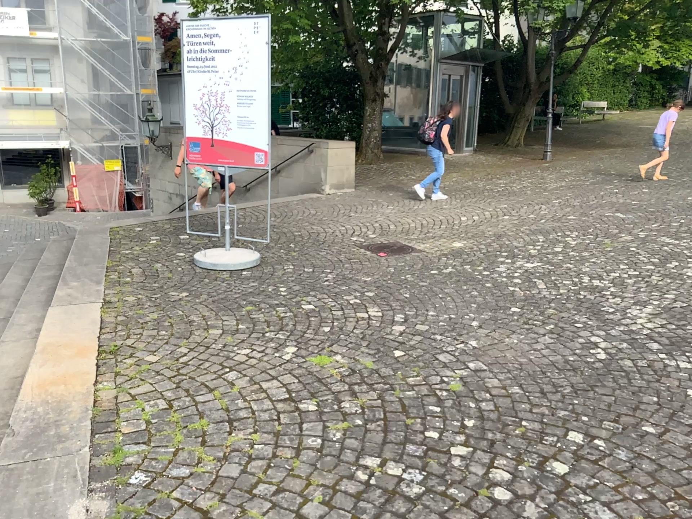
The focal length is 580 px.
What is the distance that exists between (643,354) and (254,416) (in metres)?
2.42

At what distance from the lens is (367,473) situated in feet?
7.65

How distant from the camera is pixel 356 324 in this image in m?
4.01

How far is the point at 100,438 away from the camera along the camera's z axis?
2531 mm

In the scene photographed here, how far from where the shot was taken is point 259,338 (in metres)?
3.70

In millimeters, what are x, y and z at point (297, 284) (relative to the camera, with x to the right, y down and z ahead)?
(-365, 204, 4906)

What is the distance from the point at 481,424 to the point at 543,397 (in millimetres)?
474

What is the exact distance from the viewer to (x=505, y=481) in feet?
7.57

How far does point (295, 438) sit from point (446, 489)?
0.71 m

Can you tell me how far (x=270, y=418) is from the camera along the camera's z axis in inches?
108

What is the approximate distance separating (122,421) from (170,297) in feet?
6.31

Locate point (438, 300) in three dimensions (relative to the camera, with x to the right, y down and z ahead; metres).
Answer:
(0.77, 0.32, 4.56)

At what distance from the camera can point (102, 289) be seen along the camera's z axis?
4750 mm

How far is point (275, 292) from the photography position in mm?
4676

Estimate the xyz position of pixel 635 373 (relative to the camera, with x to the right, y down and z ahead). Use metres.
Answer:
(1.68, 0.65, 3.30)

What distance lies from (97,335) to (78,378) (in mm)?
601

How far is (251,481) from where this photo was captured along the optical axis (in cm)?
226

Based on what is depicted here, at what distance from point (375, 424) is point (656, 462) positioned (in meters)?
1.21
